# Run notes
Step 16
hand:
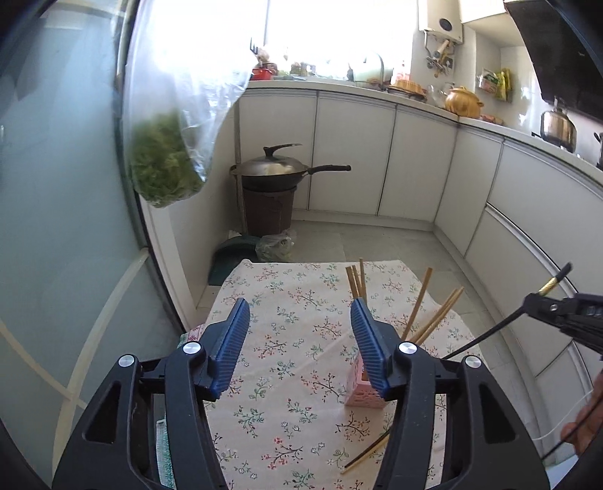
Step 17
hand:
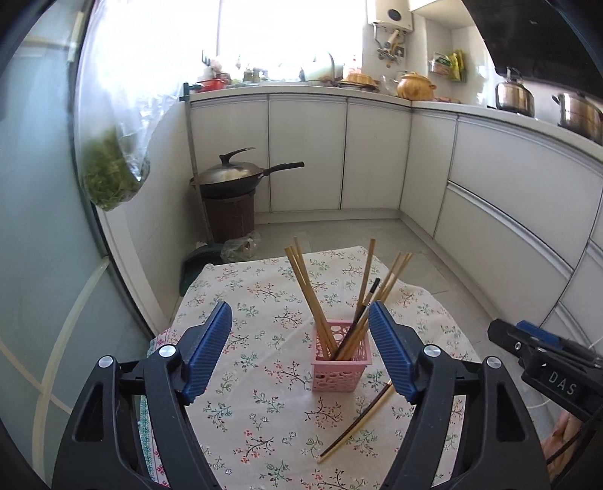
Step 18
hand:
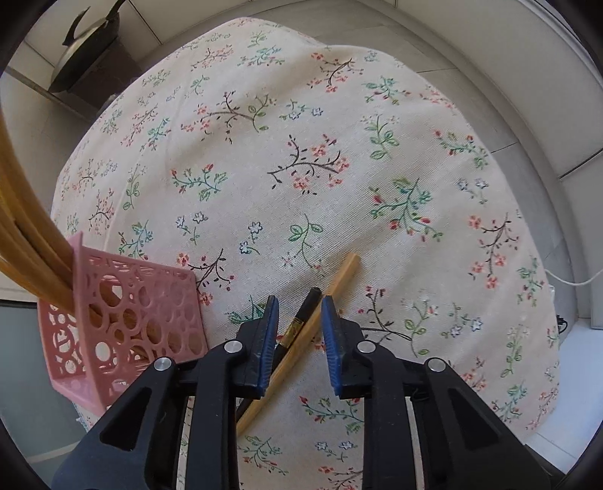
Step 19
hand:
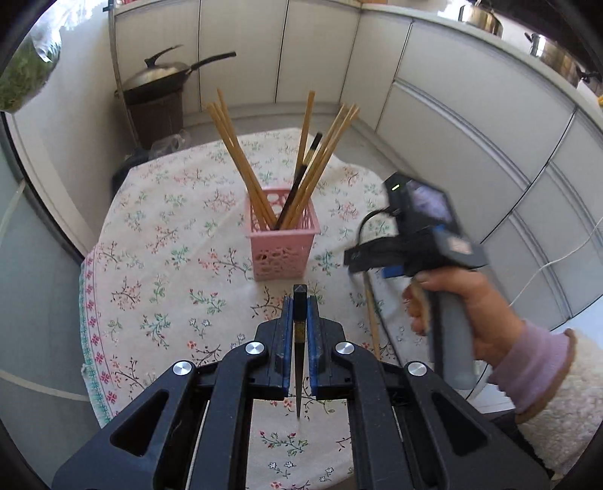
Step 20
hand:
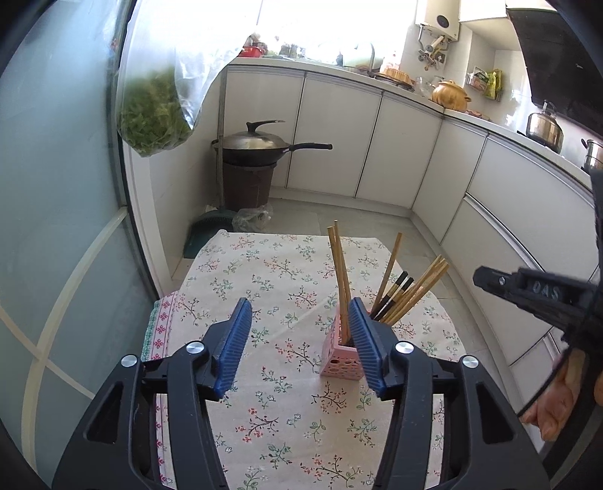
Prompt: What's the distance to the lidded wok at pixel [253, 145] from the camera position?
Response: 83.8 centimeters

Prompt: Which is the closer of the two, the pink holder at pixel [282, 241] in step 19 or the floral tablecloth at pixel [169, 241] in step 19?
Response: The pink holder

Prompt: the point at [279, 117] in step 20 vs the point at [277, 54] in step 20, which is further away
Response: The point at [277, 54] in step 20

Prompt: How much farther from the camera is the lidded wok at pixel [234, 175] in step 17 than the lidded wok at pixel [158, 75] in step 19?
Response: 34.8 centimeters

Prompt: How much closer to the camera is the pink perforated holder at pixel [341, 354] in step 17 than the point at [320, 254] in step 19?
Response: 4.6 centimeters

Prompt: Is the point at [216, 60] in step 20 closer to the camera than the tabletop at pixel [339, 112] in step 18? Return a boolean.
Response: False

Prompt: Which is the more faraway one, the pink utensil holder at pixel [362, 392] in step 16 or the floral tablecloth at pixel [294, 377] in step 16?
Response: The floral tablecloth

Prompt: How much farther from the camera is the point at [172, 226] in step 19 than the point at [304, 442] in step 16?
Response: 8.7 centimeters

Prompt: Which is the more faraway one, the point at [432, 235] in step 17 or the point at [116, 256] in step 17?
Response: The point at [432, 235] in step 17

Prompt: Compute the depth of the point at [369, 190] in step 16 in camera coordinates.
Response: 122.6 centimeters

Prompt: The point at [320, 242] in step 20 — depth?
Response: 59.4 centimeters

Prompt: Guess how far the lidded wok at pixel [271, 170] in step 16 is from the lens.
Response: 88.4 centimeters

